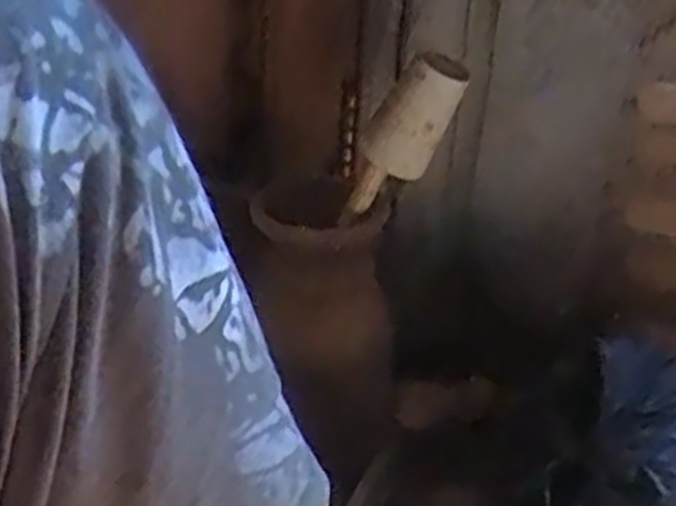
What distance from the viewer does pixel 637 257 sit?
1.010 metres

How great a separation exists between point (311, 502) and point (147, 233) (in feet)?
0.418

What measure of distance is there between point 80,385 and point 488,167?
0.885m

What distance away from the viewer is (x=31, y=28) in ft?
0.740

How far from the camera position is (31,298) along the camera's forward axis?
0.228m

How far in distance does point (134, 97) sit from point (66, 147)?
0.030 metres

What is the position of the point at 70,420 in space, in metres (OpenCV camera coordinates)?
(-0.070, 0.044, 0.251)

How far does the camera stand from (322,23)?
41.20 inches

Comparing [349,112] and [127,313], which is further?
[349,112]

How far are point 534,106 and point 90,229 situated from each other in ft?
2.740

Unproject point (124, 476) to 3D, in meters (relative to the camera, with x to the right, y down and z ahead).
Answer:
(-0.061, 0.064, 0.274)

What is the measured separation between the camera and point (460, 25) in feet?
3.267

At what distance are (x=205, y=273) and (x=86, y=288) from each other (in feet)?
0.172

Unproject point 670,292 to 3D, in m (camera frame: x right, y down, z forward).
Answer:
(0.353, 0.042, 1.004)

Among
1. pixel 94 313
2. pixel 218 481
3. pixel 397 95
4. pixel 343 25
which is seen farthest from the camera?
pixel 343 25

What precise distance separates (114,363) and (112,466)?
0.033m

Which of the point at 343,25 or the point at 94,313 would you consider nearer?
the point at 94,313

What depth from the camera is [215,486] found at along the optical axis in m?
0.296

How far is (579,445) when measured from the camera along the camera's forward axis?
2.624 feet

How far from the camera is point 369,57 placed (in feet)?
3.370

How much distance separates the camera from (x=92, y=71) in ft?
0.790

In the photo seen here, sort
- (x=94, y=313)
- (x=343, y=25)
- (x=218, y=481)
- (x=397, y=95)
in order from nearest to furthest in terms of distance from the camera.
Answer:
(x=94, y=313) → (x=218, y=481) → (x=397, y=95) → (x=343, y=25)

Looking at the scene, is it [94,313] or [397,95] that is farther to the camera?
[397,95]
